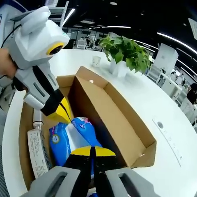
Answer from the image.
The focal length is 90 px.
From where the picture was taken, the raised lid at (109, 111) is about 0.220 metres away.
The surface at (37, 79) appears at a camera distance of 0.111 metres.
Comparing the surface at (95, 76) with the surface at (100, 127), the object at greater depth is the surface at (95, 76).
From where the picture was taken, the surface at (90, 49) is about 4.668 metres away.
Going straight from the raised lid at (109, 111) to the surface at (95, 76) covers 0.162 metres.
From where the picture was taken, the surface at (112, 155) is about 0.076 metres away.
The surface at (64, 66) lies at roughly 0.558 metres from the camera.
